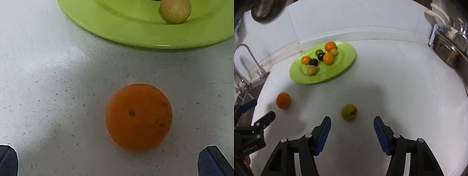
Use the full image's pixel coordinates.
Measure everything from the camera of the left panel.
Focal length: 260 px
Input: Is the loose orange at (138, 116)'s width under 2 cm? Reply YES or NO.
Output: NO.
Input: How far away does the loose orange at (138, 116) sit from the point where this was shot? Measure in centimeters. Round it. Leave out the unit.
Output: 14
